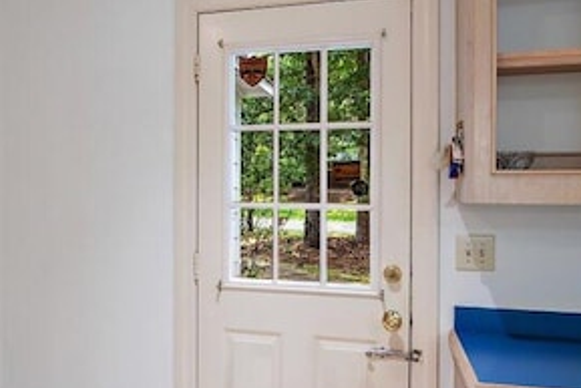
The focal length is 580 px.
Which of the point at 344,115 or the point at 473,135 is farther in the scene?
the point at 344,115

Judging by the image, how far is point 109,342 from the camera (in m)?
2.28

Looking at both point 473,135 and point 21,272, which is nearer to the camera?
point 473,135

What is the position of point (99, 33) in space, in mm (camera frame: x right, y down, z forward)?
(-775, -651, 2227)

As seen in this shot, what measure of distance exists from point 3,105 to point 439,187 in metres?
1.78

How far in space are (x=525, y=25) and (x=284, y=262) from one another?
1.14m

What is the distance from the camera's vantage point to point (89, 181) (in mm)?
2262

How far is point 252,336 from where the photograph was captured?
7.12 feet

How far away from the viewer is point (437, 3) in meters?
1.99

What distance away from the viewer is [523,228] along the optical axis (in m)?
2.00

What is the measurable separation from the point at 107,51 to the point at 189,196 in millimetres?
680

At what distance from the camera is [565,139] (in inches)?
76.8

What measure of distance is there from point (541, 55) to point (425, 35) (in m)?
0.40

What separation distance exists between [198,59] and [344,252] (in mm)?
899

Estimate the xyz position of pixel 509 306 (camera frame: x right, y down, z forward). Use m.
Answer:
(0.70, 0.36, 2.01)

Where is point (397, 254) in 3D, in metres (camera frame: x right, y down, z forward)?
(0.35, 0.20, 2.06)

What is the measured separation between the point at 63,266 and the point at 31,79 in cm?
80

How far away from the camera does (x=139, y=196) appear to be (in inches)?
87.4

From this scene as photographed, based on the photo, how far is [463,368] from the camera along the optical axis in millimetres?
1652

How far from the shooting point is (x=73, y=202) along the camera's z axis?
2.28 m
